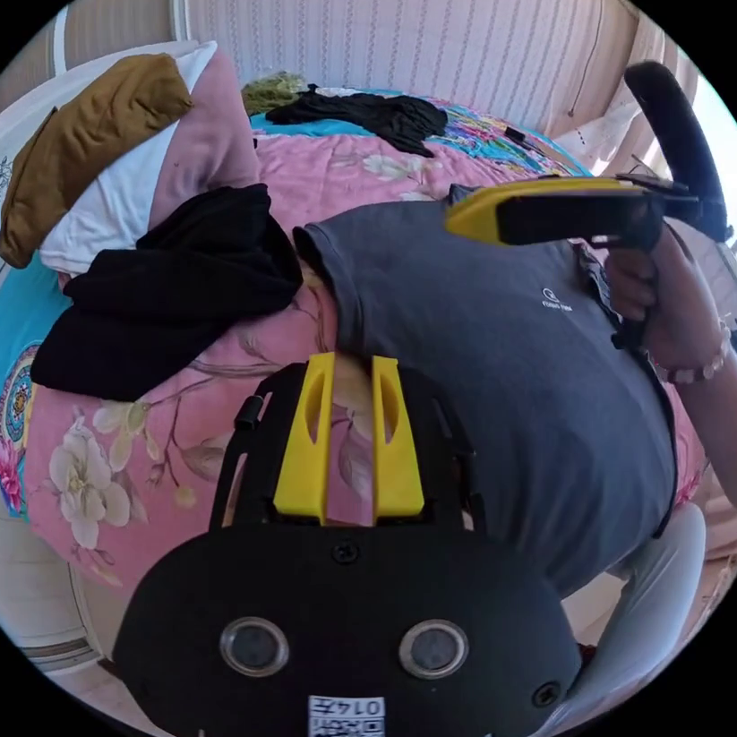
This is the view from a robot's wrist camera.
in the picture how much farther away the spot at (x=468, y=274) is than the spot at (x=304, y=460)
approx. 184 millimeters
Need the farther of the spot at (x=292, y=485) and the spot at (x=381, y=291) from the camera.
the spot at (x=381, y=291)
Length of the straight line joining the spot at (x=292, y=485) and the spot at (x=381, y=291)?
approx. 195 millimeters
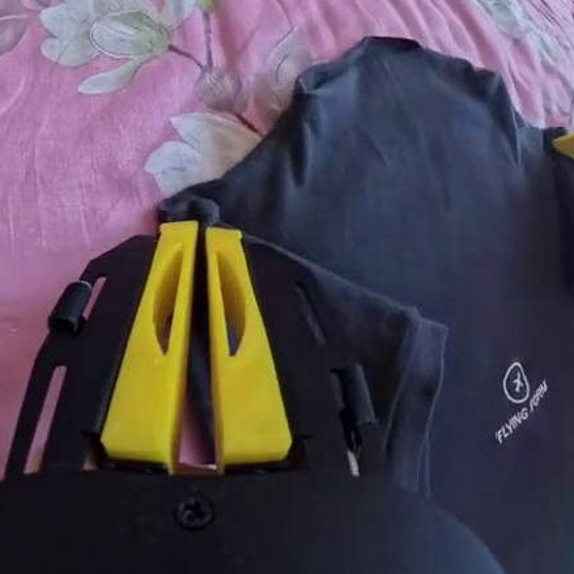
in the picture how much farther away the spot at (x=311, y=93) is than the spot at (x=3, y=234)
approx. 54 millimeters
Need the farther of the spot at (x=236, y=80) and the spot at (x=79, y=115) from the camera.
the spot at (x=236, y=80)
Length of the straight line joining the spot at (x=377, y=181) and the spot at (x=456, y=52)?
approx. 174 millimeters
